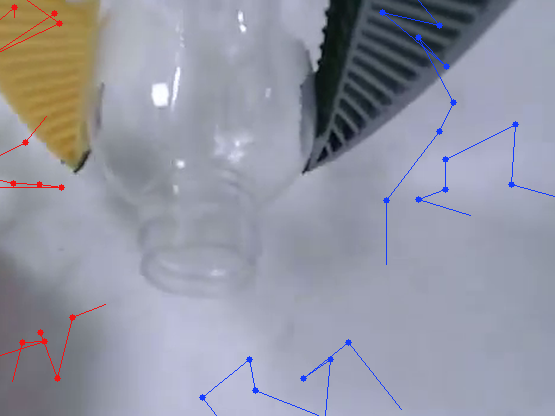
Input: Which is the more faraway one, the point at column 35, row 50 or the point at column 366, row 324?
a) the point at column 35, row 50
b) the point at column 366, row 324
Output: b) the point at column 366, row 324
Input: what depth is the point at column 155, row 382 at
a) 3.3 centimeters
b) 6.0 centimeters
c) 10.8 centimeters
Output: c) 10.8 centimeters
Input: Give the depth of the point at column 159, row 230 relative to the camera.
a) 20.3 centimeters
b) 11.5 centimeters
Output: b) 11.5 centimeters
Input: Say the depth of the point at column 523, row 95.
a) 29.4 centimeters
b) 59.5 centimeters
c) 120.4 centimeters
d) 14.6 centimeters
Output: d) 14.6 centimeters
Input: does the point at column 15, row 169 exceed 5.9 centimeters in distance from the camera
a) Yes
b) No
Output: a) Yes
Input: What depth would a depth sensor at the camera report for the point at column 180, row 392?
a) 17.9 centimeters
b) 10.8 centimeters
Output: b) 10.8 centimeters
